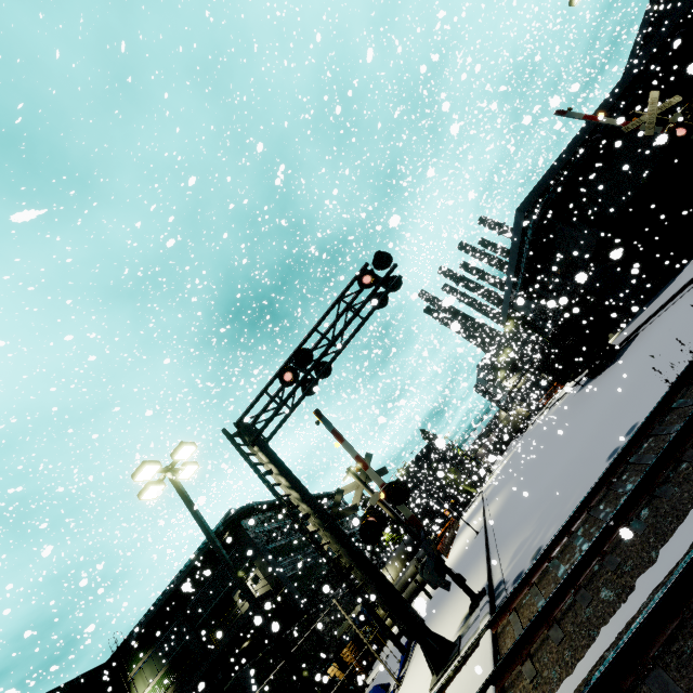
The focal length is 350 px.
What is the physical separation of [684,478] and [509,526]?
1180cm

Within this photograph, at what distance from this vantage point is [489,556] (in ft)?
45.7

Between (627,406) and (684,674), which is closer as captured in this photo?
(684,674)

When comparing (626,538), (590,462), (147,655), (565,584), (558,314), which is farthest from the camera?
(558,314)

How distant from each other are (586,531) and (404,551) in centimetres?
3356

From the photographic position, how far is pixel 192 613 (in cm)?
2794

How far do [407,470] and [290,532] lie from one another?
1453 inches

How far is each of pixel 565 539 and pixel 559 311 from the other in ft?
112

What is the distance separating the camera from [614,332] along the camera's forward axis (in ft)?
106

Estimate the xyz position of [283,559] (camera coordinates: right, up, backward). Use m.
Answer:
(-5.27, -17.71, -28.84)

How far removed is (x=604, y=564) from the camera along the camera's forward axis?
517 cm

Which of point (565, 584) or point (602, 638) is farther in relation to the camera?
point (565, 584)

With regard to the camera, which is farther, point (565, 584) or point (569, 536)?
point (569, 536)

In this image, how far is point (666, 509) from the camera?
4.93m

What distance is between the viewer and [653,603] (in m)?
3.35

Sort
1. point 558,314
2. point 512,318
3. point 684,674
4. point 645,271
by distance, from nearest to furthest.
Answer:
point 684,674
point 645,271
point 558,314
point 512,318

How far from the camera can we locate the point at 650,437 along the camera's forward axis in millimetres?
7293

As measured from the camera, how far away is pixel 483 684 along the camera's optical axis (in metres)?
5.36

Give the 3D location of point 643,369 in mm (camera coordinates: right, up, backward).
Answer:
(11158, -874, -13008)

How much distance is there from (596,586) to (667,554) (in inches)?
48.1

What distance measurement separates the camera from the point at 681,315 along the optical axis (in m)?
13.7

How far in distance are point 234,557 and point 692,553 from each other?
3163 centimetres

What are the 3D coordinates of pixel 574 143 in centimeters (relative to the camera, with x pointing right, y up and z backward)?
(1693, 1508, -2573)
